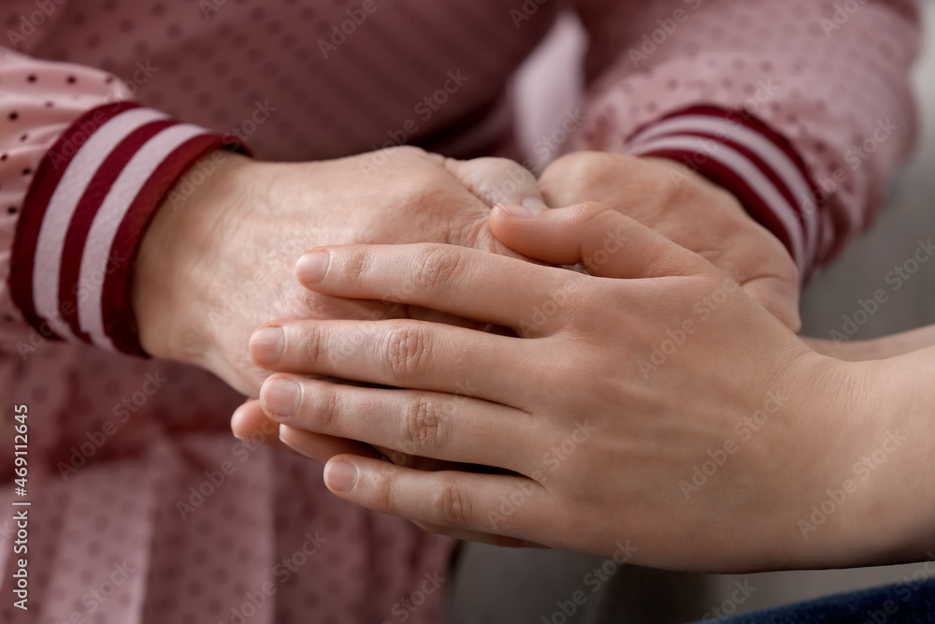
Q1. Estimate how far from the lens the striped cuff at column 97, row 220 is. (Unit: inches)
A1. Looks like 11.6 inches.

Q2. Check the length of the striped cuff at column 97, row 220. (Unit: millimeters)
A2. I'd say 73 millimeters.

